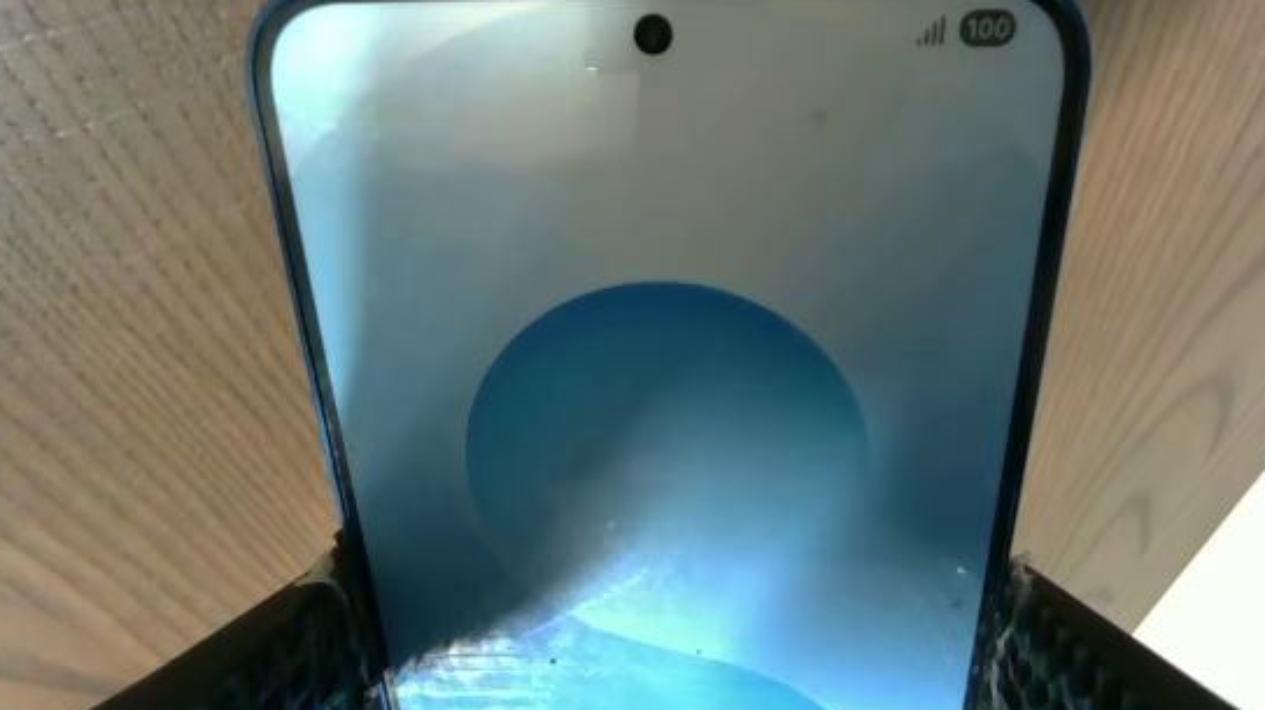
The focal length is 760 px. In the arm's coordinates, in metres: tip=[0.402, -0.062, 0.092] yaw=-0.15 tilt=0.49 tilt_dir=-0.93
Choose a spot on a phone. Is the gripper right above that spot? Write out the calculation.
Phone: at (674, 192)
Where the gripper would land: (676, 608)
Error right in the picture ≈ 0.007 m
Error up in the picture ≈ 0.050 m
Picture right, in the arm's axes = (cos(yaw), sin(yaw)) = (cos(-0.15), sin(-0.15)) = (0.989, -0.149)
Picture up, in the arm's axes = (-sin(yaw), cos(yaw)) = (0.149, 0.989)
Move = error right × picture right + error up × picture up = 0.007 × (0.989, -0.149) + 0.050 × (0.149, 0.989) = (0.014, 0.048) m
Goal = tip + move = (0.402, -0.062) + (0.014, 0.048) = (0.416, -0.014) m
Length of the move = √(0.014² + 0.048²) = 0.050 m
Lined up (within 0.02 m)? 0.050 ≥ 0.02, so no
